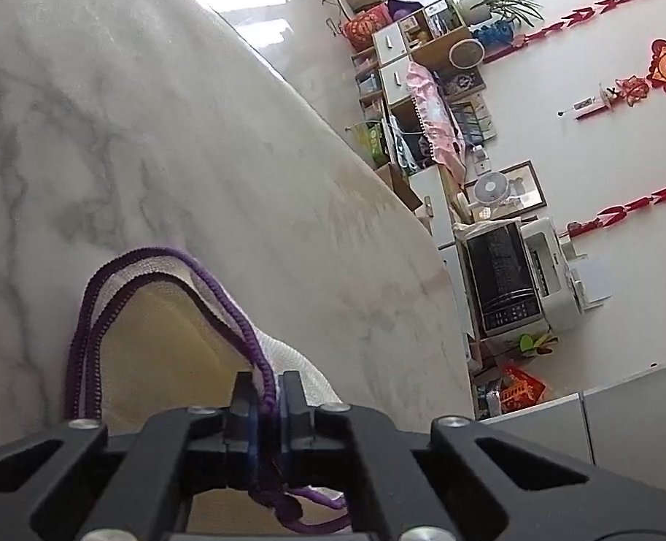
[INFO] estimated depth of pixel 497,114: 9.8 ft
[INFO] depth margin pixel 342,64 over pixel 312,461: 10.5 ft
[INFO] the towel @ 167,336 camera depth: 0.7 ft
